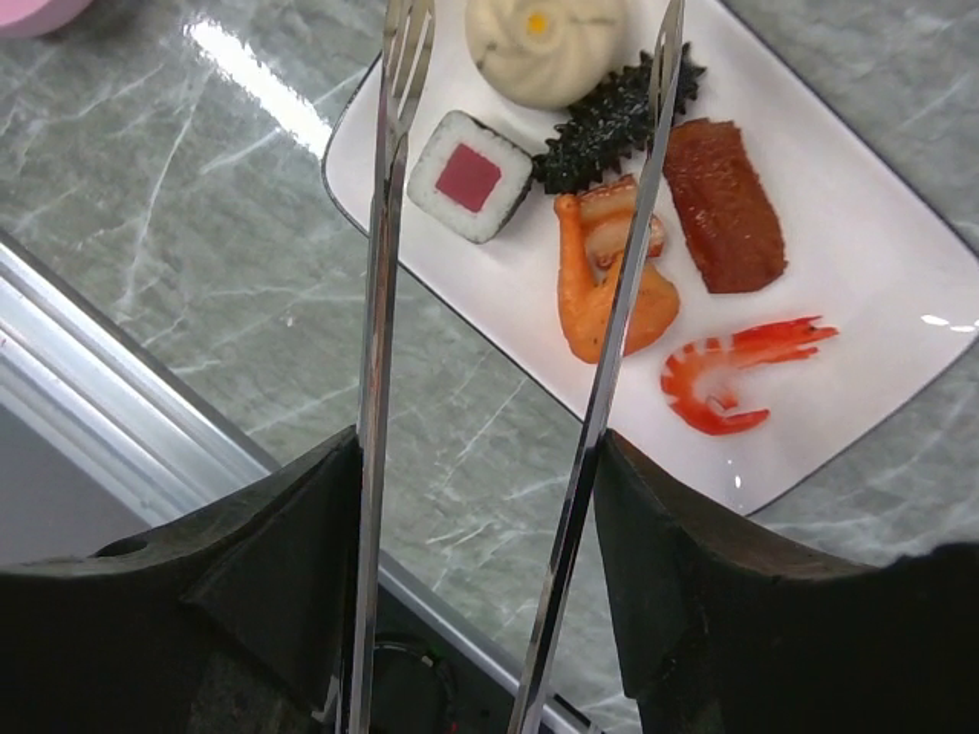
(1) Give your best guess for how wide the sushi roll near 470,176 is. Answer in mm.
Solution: The sushi roll near 470,176: about 44 millimetres.
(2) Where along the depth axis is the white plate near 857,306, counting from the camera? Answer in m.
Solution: About 0.25 metres from the camera.
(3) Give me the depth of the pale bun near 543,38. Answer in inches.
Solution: Roughly 8 inches.
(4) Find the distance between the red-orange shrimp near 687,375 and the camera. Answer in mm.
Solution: Roughly 267 millimetres.
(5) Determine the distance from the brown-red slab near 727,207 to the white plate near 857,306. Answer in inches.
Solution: ~3 inches
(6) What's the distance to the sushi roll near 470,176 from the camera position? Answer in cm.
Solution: About 24 centimetres.
